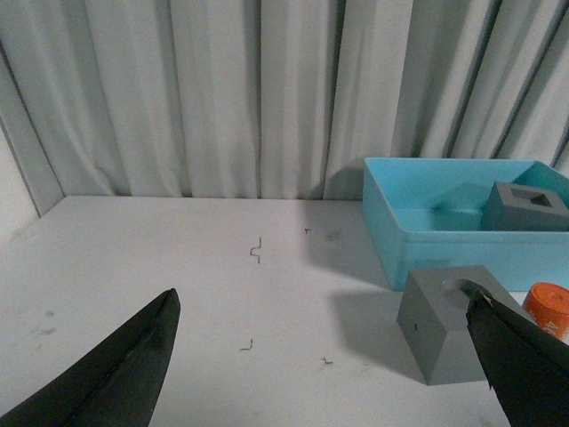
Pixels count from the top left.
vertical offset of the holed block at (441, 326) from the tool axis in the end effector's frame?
down 178mm
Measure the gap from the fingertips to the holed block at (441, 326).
271mm
